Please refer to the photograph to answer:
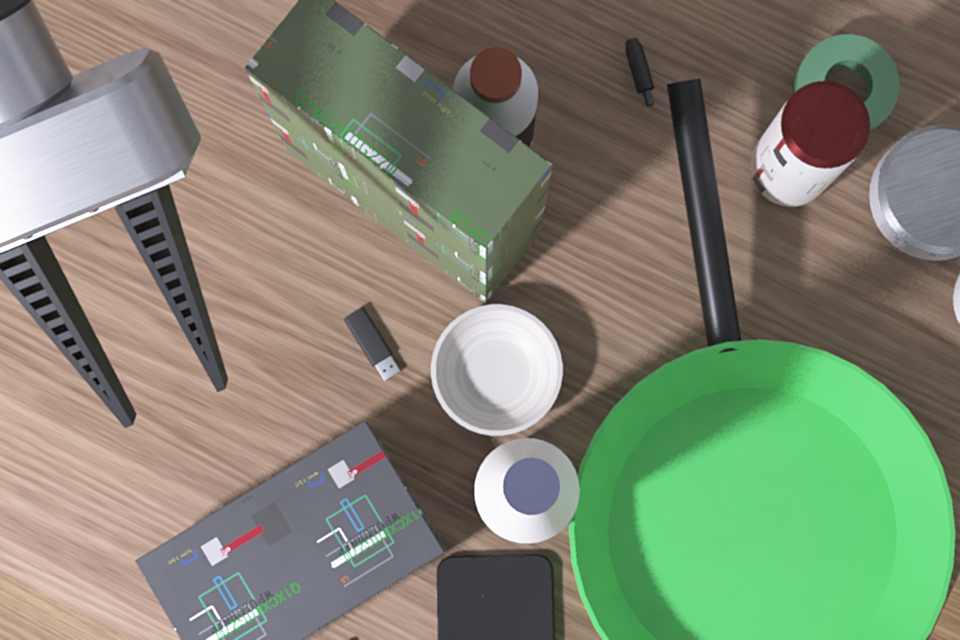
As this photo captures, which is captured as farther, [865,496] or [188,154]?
[865,496]

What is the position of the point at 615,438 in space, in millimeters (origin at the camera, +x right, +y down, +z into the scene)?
(86, 75, 1157)

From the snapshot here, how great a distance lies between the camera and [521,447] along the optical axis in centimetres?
103.1

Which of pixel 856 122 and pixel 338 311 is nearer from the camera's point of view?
pixel 856 122

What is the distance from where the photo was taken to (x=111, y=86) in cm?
81.0

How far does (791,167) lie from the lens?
1.099 metres

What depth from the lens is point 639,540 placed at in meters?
1.174

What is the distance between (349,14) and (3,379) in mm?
375

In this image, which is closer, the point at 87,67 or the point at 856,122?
the point at 856,122

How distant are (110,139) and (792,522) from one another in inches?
21.83

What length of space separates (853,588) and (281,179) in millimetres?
457

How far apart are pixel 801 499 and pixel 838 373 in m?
0.087

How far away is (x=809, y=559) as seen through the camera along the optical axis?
117.2 centimetres

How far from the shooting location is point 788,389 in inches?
46.51

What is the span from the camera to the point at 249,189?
1205 mm

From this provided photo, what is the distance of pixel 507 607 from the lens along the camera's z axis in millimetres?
1165

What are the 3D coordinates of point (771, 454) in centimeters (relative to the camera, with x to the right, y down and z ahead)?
(18.9, 8.7, 118.0)
